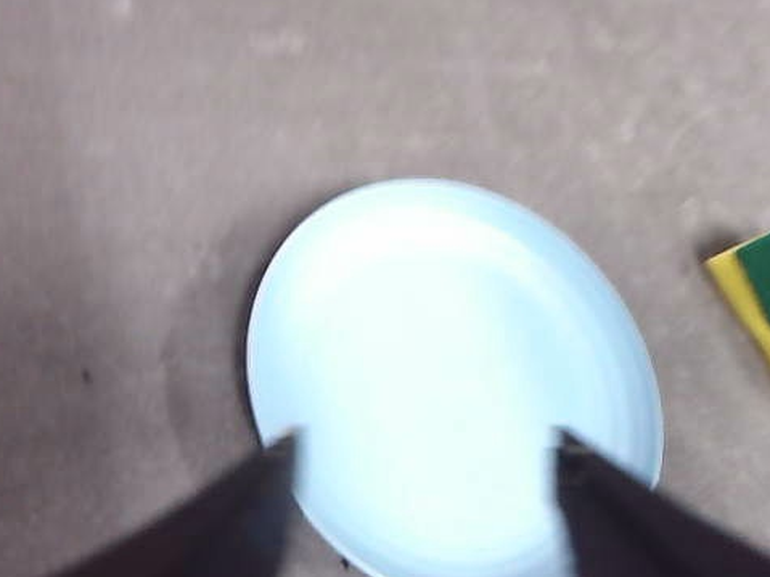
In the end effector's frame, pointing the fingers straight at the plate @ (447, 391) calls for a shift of 0.9 cm to the right and 8.4 cm down.
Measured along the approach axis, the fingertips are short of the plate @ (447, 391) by 18.7 cm.
